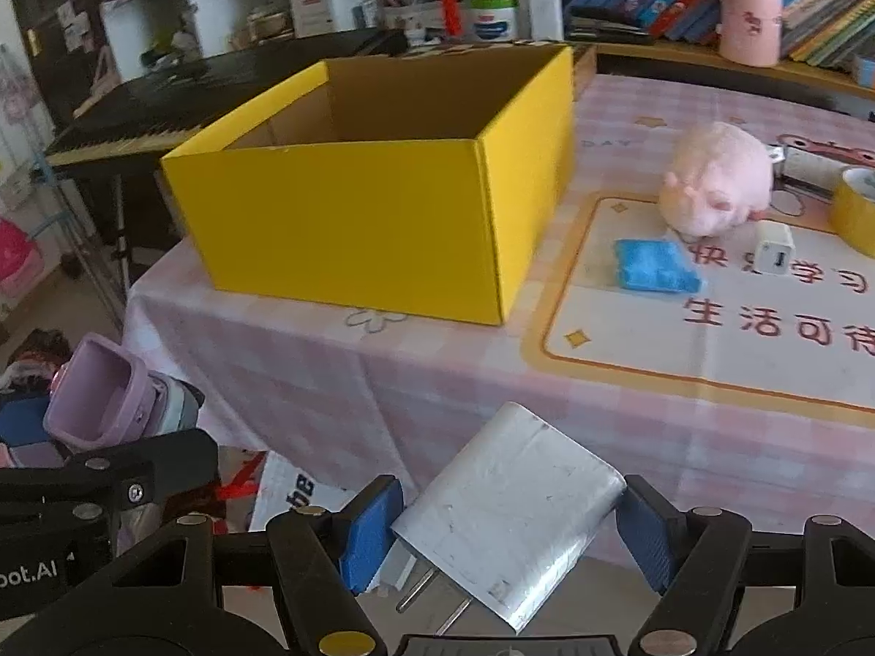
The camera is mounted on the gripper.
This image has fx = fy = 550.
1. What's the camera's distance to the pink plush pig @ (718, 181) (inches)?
13.0in.
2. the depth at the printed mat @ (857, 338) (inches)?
11.4in.
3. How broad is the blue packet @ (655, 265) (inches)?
1.4in.
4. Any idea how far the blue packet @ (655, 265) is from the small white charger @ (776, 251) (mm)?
88mm.
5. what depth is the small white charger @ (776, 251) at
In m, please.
0.327m.
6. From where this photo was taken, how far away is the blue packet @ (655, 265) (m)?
0.325m.
